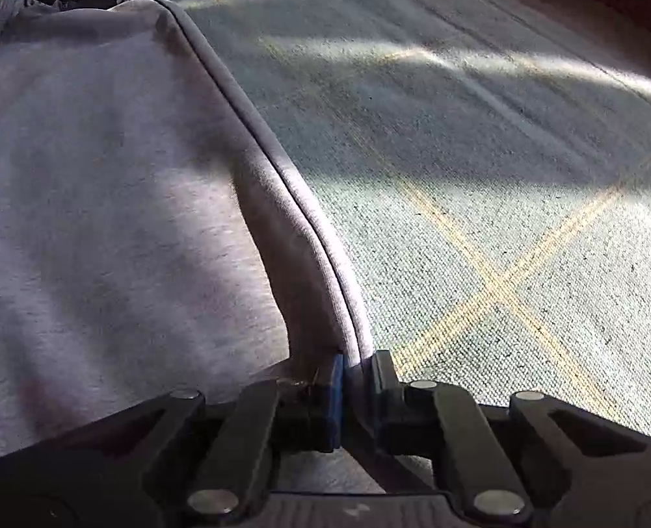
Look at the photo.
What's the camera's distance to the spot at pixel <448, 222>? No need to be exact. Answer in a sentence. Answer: The camera depth at the spot at pixel <448, 222> is 208 millimeters.
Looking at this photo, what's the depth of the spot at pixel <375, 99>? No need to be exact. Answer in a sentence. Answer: The distance from the camera to the spot at pixel <375, 99> comes out to 261 millimeters.
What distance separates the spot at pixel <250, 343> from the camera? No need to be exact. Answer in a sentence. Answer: In camera coordinates, the spot at pixel <250, 343> has a depth of 166 millimeters.
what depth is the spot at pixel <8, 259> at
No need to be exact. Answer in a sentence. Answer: Relative to the camera, the spot at pixel <8, 259> sits at a depth of 182 millimeters.
